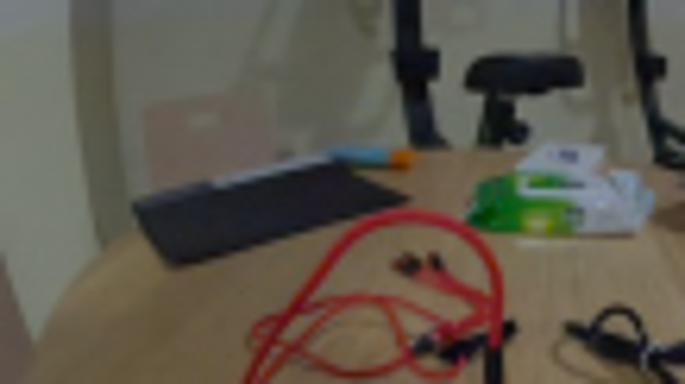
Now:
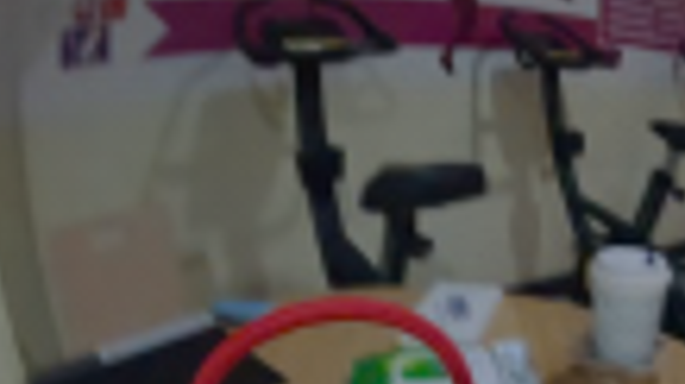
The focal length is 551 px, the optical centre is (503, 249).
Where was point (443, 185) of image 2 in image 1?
[542, 74]
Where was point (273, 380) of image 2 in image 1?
[393, 198]
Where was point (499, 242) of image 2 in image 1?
hidden
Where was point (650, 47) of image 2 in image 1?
out of view
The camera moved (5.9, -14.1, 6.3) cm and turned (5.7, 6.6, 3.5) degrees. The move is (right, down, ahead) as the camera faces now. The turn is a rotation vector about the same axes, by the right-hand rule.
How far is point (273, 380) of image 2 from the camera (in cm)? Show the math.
Match in image 1: (393, 198)
Lens distortion: too large to triangulate
Depth by eye ≈ 59.5 cm
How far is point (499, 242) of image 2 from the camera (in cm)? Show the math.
Match in image 1: hidden, so can't triangulate
Depth by eye ≈ 268.2 cm
